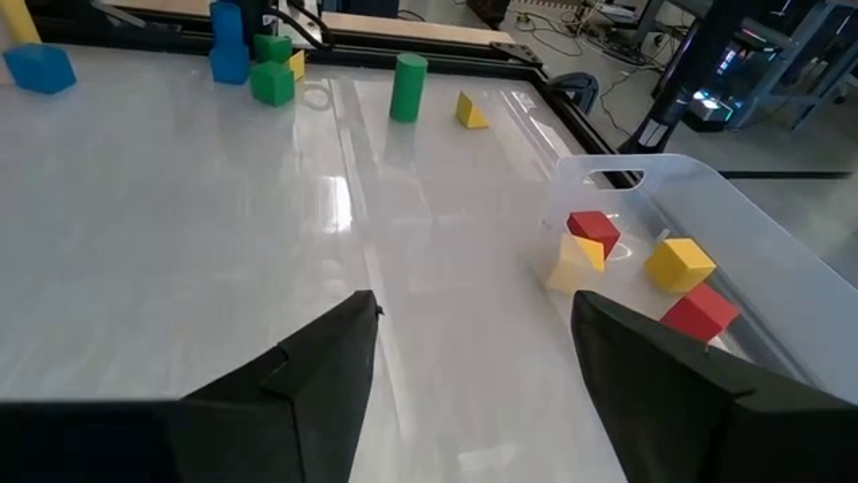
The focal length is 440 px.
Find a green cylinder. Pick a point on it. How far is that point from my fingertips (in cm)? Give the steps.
Where the fingertips would meet: pixel (470, 316), depth ≈ 10.9 cm
Green cylinder: pixel (412, 65), depth ≈ 42.9 cm
Ahead = object depth - fingertip depth = 42.9 - 10.9 = 32.0 cm
Right of the fingertips ≈ -2.6 cm
Down from the fingertips ≈ -19.2 cm
Total distance = √(ahead² + right² + down²) = √(32.0² + (-2.6)² + (-19.2)²) = 37.4 cm
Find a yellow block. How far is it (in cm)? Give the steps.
Position in the image: (680, 266)
Edges: (658, 285), (698, 245)
Apparent span = √((698 - 658)² + (285 - 245)²) = 57 px
Real span ≈ 4.2 cm
Depth = focal length × real span / apparent span = 440 × 4.2 / 57 = 32.4 cm
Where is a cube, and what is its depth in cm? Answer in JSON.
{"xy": [36, 61], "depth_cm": 36.9}
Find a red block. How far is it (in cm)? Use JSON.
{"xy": [701, 314], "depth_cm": 29.1}
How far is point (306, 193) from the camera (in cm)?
35.6
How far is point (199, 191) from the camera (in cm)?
33.5
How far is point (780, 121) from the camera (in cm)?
308.9
